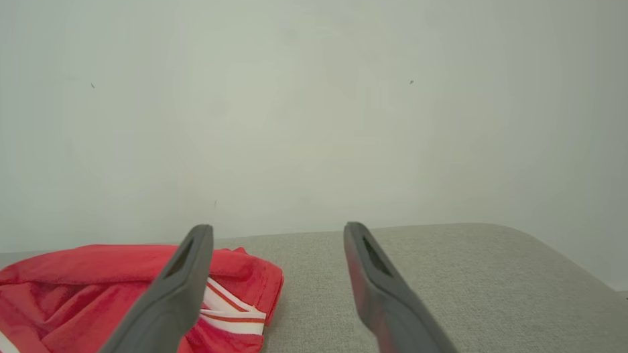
camera to pixel column 526, row 219 distance pls
In centimetres, please.
Answer:
The depth is 67.8 centimetres.
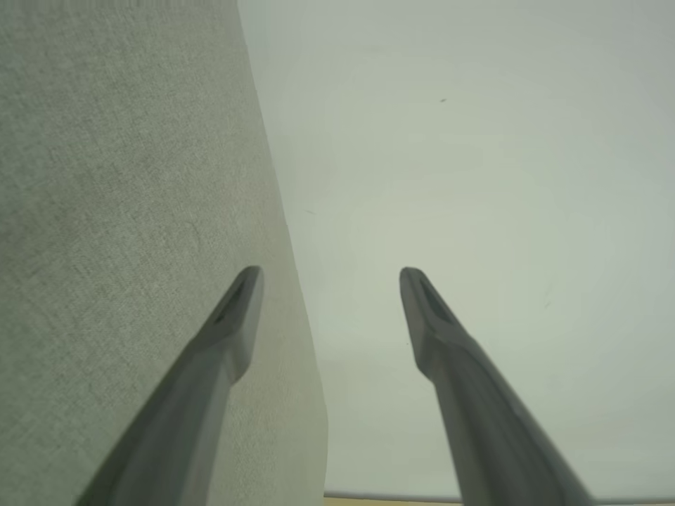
camera to pixel column 639, row 377 distance pls
In centimetres, please.
Answer:
The depth is 78.5 centimetres.
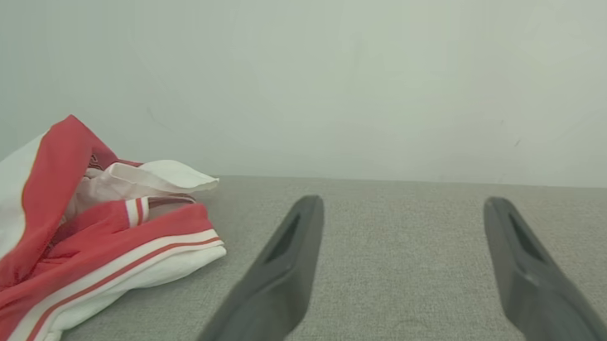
camera to pixel column 558, row 204 distance pls
In centimetres, please.
Answer:
The depth is 40.8 centimetres.
